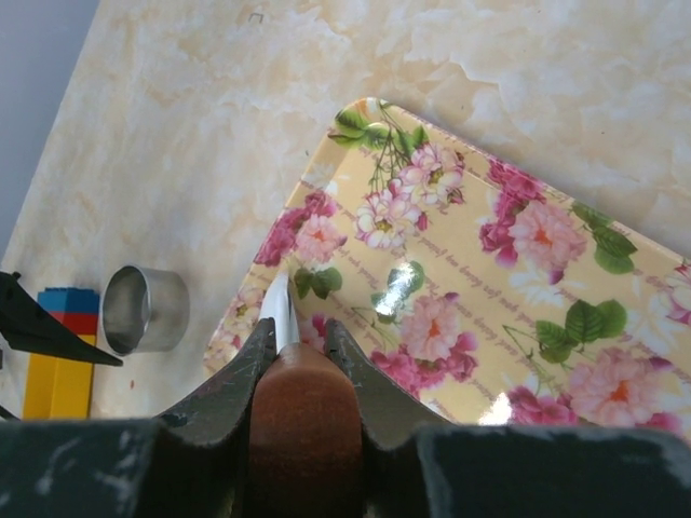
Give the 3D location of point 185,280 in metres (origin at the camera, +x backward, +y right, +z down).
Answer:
(-0.363, -0.127, 0.017)

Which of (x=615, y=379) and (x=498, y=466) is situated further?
(x=615, y=379)

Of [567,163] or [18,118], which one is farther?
[18,118]

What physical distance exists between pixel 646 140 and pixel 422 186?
9.8 centimetres

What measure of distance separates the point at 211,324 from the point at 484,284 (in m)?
0.20

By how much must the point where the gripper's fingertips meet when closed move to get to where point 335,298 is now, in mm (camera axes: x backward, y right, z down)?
(-124, 6, 1)

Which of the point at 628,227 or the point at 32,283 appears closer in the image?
the point at 628,227

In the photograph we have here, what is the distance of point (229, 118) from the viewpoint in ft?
1.16

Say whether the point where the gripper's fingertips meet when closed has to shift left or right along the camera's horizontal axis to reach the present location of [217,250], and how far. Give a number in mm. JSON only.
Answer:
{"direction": "left", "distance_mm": 83}

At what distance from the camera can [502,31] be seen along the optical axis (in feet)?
0.78

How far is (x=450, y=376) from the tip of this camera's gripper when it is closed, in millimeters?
107

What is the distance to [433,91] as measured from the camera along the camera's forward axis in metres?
0.26

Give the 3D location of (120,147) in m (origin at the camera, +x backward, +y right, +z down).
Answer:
(-0.444, -0.220, -0.109)

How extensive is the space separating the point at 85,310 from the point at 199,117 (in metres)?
0.21

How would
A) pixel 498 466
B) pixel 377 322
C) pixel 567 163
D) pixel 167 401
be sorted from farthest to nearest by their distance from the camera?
pixel 167 401
pixel 377 322
pixel 567 163
pixel 498 466

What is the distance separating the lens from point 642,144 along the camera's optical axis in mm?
198

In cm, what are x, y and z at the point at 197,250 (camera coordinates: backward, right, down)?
(-35.8, -11.6, -0.6)

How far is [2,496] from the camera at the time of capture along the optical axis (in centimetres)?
2.9

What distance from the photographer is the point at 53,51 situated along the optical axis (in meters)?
0.54

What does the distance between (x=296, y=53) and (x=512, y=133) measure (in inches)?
6.55

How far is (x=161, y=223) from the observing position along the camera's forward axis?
0.39m

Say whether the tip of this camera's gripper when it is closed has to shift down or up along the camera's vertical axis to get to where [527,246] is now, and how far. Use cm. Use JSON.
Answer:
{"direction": "up", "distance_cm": 2.7}

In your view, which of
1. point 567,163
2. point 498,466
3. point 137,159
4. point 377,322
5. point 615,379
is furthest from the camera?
point 137,159

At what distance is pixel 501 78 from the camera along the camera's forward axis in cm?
23.5

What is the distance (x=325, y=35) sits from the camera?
1.002 ft

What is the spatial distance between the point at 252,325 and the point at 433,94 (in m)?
0.18

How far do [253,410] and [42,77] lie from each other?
645 millimetres
